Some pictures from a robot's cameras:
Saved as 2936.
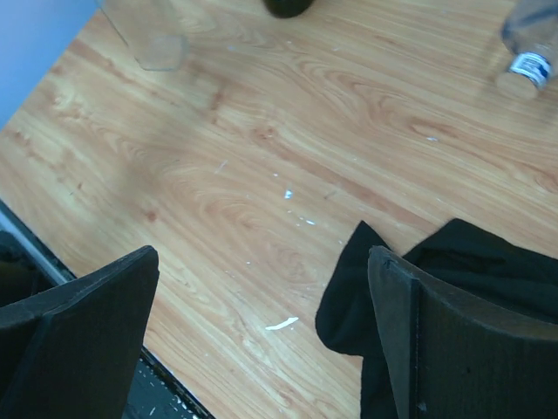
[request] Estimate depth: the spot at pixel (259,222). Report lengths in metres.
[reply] That's 0.412 metres.
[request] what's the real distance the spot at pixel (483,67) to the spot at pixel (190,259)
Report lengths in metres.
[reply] 0.378 metres
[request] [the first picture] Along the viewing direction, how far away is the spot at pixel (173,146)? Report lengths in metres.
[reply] 0.480 metres, roughly.
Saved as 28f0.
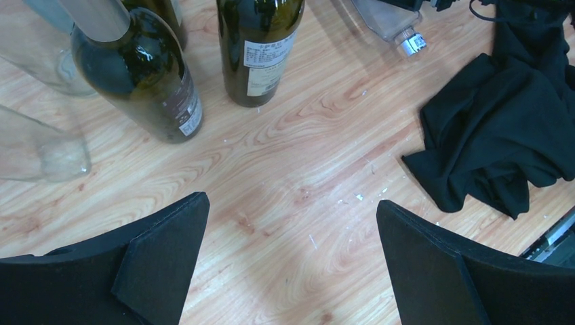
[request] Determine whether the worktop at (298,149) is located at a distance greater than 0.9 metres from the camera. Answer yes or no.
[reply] No
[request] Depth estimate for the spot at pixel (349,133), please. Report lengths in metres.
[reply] Estimated at 0.437 metres.
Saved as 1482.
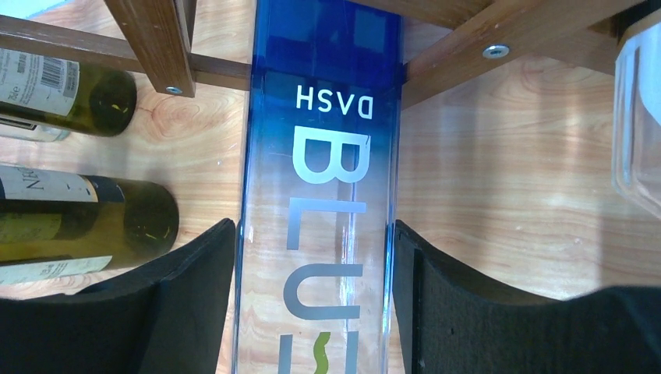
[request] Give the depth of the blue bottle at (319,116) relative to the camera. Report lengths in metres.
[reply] The blue bottle at (319,116) sits about 0.125 metres away.
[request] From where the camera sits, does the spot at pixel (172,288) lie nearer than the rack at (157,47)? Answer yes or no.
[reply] Yes
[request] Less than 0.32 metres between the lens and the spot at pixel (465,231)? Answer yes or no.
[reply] Yes
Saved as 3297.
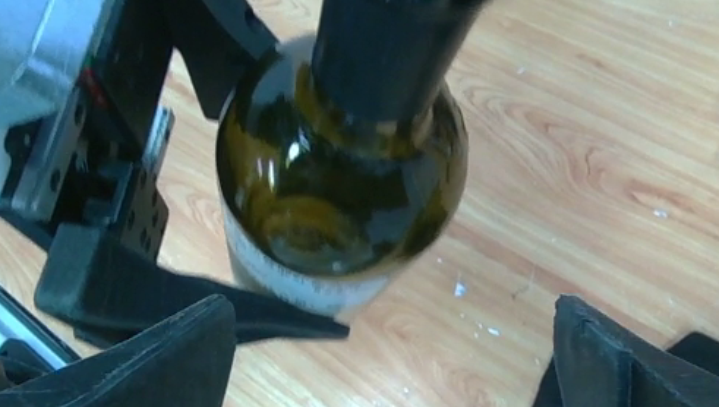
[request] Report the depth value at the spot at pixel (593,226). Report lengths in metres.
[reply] I'd estimate 0.462 metres.
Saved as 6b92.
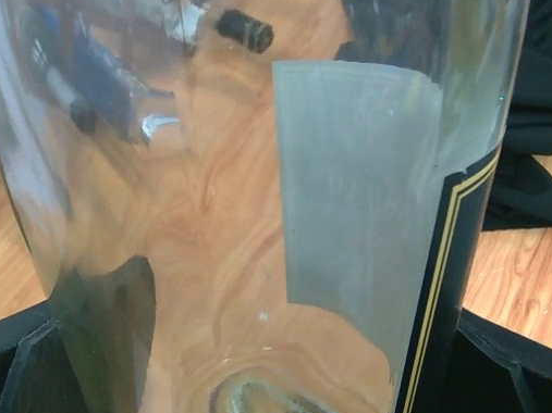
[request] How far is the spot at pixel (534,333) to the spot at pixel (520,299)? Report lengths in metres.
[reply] The distance is about 0.028 metres.
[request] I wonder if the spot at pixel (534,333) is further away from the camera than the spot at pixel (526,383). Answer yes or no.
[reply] Yes
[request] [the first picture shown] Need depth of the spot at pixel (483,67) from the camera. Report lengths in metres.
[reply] Looks like 0.393 metres.
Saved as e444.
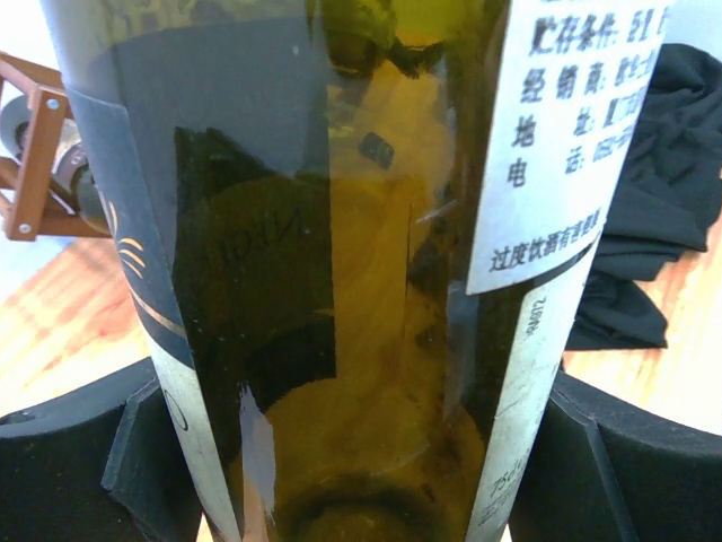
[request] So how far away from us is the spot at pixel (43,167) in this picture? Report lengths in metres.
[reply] 0.382 metres or so.
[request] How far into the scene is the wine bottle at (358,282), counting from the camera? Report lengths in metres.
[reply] 0.058 metres from the camera.
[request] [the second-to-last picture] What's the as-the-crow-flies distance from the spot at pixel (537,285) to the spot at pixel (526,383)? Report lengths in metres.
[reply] Around 0.341 metres.
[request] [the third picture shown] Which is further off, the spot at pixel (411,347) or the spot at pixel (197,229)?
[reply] The spot at pixel (197,229) is the farther one.
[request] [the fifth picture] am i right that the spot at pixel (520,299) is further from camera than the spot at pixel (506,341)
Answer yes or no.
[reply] Yes
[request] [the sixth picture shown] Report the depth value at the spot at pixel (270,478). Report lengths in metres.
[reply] Maybe 0.076 metres.
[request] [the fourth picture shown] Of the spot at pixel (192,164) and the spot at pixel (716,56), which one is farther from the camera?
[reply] Looks like the spot at pixel (192,164).
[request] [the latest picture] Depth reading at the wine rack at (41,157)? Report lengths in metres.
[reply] Roughly 0.377 metres.
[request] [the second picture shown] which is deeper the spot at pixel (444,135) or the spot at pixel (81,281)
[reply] The farther one is the spot at pixel (444,135).
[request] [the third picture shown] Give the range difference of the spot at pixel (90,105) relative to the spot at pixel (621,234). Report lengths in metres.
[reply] Estimated 0.139 metres.
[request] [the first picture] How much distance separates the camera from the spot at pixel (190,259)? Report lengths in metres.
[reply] Somewhere near 0.422 metres.
